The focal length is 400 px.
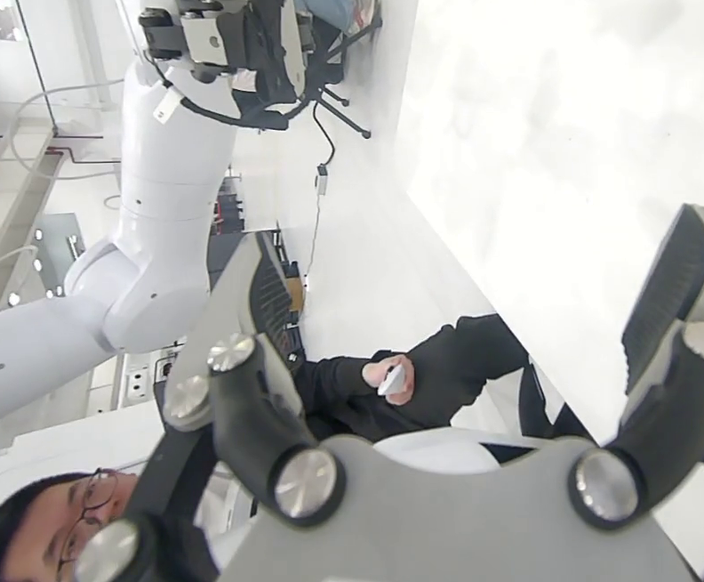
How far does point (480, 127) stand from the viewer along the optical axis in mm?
351

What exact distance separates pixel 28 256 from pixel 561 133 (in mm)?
6725

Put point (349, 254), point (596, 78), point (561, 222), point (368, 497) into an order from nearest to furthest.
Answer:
1. point (368, 497)
2. point (596, 78)
3. point (561, 222)
4. point (349, 254)

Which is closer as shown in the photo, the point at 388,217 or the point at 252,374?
the point at 252,374

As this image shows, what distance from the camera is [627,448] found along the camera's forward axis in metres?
0.059

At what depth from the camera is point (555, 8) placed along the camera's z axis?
0.767 feet

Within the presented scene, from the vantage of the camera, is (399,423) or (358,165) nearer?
(399,423)

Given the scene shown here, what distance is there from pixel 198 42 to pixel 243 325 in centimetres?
17.7

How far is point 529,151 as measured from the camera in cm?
29.3

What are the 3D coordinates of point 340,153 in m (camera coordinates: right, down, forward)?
(-0.082, -1.066, 3.046)

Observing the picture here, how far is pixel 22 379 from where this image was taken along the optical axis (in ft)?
1.585

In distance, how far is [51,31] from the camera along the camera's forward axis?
5078 millimetres

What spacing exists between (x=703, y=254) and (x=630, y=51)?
210 mm

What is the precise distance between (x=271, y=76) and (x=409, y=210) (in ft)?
6.443

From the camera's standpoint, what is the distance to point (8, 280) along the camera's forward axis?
5.825 m

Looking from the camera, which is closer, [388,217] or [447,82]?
[447,82]

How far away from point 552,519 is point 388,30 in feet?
7.714

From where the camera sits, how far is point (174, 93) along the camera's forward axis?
0.994ft

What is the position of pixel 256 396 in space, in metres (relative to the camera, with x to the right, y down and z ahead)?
(-0.015, 0.018, 0.086)

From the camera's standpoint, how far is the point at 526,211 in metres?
0.311

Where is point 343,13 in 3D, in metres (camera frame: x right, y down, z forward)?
(-0.069, -1.476, 1.949)

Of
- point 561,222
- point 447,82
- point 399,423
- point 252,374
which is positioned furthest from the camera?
point 399,423

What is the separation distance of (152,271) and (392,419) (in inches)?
23.46
